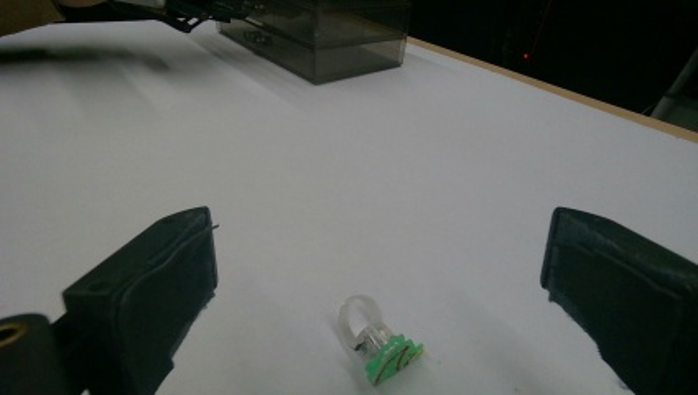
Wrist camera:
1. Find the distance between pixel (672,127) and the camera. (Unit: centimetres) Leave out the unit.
36.0
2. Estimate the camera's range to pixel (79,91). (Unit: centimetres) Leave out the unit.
32.1
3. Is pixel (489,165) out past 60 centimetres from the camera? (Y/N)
N.
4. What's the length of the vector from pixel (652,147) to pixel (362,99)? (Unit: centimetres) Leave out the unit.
26.0
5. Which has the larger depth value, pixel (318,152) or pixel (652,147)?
pixel (652,147)
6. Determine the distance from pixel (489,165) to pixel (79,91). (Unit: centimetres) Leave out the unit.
36.0
